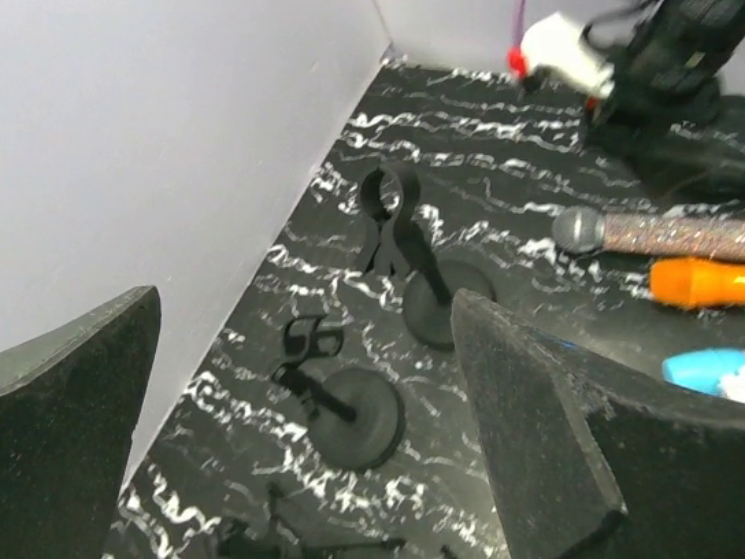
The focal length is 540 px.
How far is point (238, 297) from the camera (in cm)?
78.0
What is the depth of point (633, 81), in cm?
39.0
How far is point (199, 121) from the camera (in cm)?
65.5
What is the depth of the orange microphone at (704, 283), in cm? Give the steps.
True size ≈ 4.4 cm
Opposite edges: (704, 259), (704, 306)
Apparent size = 306 - 259 = 47 px
Depth = focal length × true size / apparent size = 540 × 4.4 / 47 = 50.6 cm
